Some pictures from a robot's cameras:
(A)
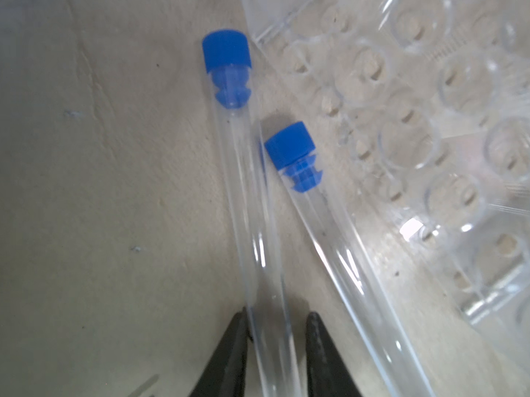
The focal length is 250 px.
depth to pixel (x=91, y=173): 10 cm
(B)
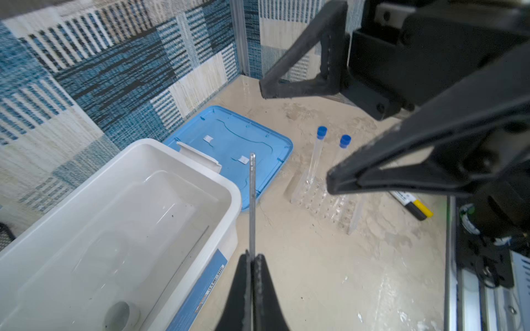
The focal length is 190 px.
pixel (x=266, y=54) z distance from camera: 73 cm
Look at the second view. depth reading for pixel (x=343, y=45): 15 cm
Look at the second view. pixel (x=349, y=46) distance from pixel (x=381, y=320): 38 cm
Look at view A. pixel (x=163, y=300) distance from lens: 10 cm
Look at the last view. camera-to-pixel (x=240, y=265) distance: 8 cm
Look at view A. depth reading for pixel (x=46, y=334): 11 cm
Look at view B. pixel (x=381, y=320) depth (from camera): 30 cm
